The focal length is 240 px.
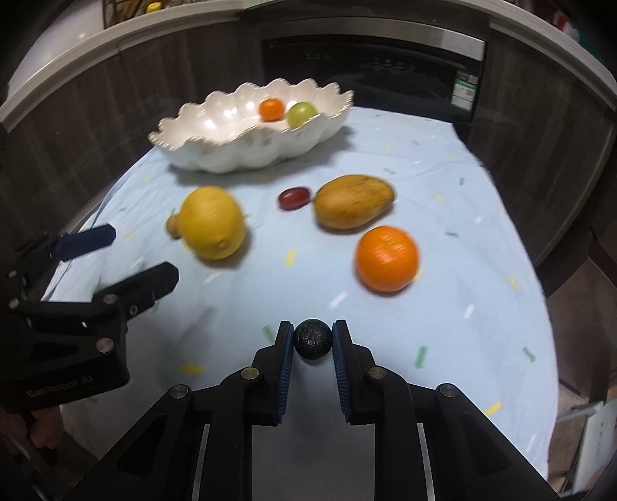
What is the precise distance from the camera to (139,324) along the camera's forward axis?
144 millimetres

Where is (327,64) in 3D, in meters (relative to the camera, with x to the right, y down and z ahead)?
(0.039, -0.499, 0.434)

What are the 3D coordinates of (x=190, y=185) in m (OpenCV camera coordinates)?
(-0.148, -0.097, 0.252)

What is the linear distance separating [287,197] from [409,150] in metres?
0.20

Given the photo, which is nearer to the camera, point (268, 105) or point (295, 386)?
point (295, 386)

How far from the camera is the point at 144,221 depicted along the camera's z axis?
219 mm

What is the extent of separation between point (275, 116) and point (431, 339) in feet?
1.24

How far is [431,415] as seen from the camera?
5.8cm

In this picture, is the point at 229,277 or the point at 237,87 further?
the point at 237,87

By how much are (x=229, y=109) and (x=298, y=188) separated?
0.907ft

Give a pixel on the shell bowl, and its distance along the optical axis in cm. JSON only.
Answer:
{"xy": [239, 154], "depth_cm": 20.9}

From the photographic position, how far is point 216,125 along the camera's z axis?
1.092ft

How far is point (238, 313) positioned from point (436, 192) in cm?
22.4

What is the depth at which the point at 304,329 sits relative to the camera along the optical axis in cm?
11.6

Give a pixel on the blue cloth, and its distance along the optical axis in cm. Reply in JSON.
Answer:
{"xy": [463, 231], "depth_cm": 18.5}

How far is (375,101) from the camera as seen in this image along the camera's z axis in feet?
1.48

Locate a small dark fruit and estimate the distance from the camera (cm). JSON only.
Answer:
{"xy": [313, 340], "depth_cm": 11.2}

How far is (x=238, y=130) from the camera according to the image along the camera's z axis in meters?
0.34

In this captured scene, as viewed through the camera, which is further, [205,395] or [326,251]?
[326,251]

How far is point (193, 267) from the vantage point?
0.18 metres
